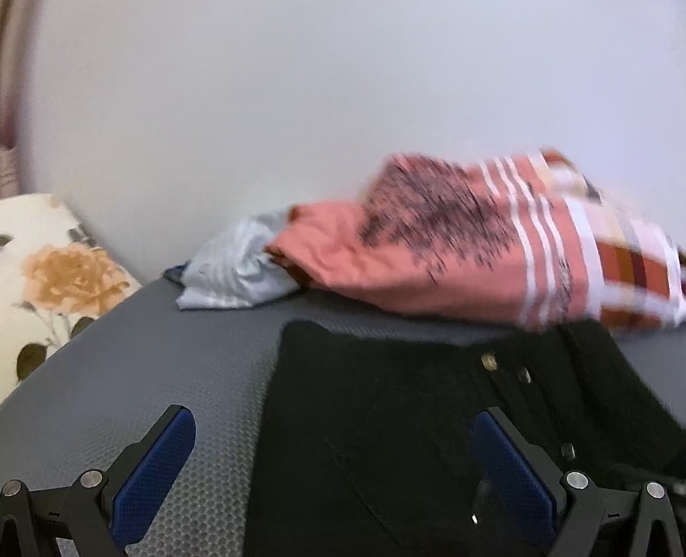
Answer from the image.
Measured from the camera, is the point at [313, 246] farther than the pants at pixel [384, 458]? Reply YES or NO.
YES

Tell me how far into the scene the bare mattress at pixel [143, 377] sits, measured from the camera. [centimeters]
24.6 cm

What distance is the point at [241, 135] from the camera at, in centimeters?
45.5 cm

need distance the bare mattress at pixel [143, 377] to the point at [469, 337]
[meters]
0.318 m

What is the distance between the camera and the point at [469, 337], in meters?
0.316 m

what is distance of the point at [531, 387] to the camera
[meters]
0.183 m

